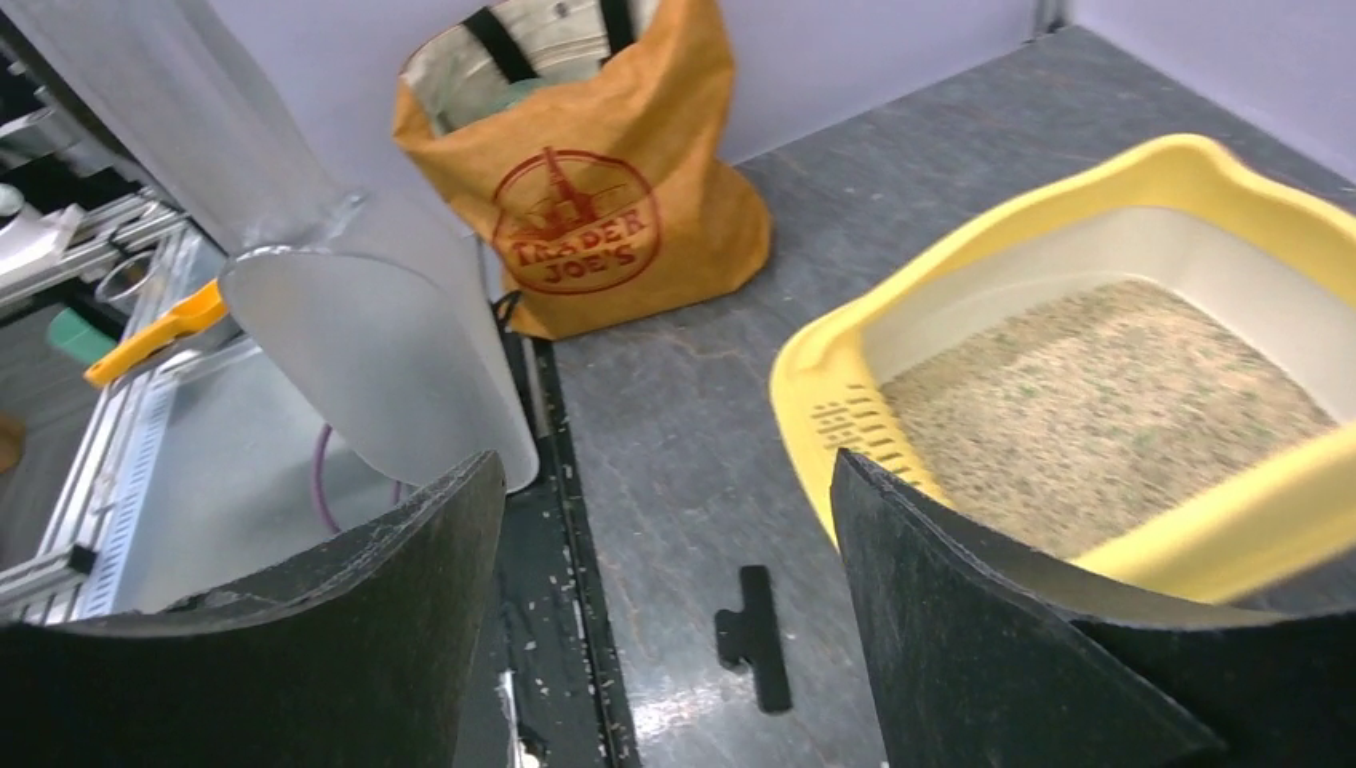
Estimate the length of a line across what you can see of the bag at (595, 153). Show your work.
True size ≈ 26.9 cm
Edges: (440, 194), (725, 119)
Size in the image = √((725 − 440)² + (194 − 119)²) = 295 px
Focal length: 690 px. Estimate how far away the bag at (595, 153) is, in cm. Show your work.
Distance from the camera = focal length × true size ÷ size in the image = 690 × 26.9 ÷ 295 = 62.9 cm
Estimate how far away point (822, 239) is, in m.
0.710
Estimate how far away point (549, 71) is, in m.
0.723
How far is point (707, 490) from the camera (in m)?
0.571
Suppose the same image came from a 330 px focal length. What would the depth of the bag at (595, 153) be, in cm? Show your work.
Distance from the camera = focal length × true size ÷ size in the image = 330 × 26.9 ÷ 295 = 30.1 cm
